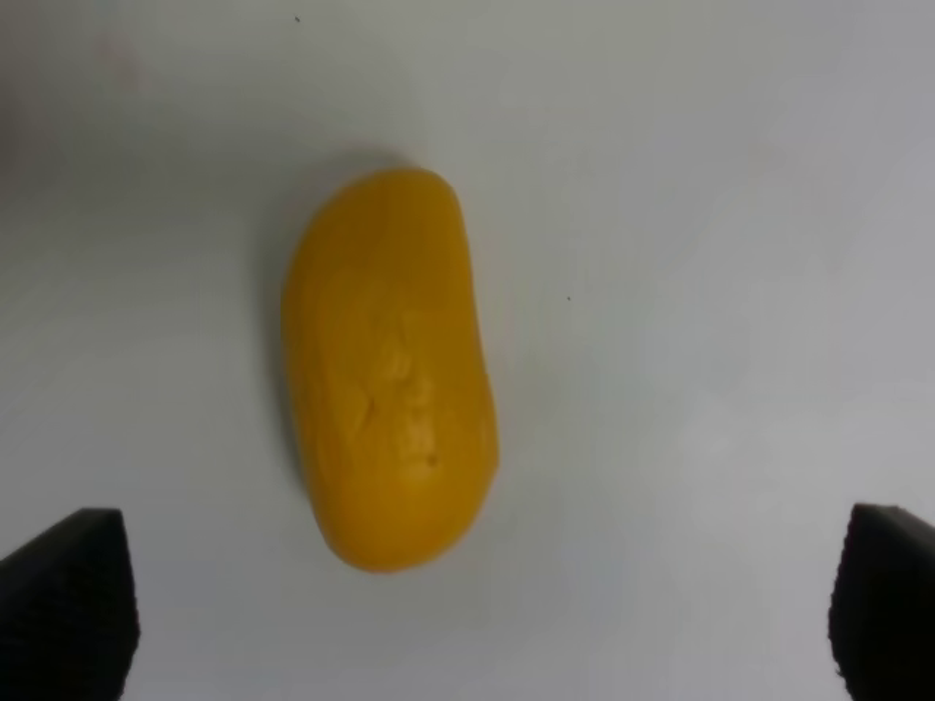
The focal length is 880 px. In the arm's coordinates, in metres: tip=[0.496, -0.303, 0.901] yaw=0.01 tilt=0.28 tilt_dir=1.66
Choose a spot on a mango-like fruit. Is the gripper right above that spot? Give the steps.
Mango-like fruit: at (387, 383)
Where the gripper would land: (489, 409)
Offset right in the image ~ -0.027 m
Offset up in the image ~ 0.010 m
Image right, in the arm's axes = (cos(yaw), sin(yaw)) = (cos(0.01), sin(0.01)) = (1.000, 0.010)
Image up, in the arm's axes = (-sin(yaw), cos(yaw)) = (-0.010, 1.000)
Move = offset right * image right + offset up * image up = -0.027 * (1.000, 0.010) + 0.010 * (-0.010, 1.000) = (-0.027, 0.010) m
New position = tip + move = (0.496, -0.303) + (-0.027, 0.010) = (0.469, -0.293) m
Length of the move = sqrt((-0.027)**2 + 0.010**2) = 0.029 m
Lined up (within 0.02 m)? 0.029 >= 0.02, so no
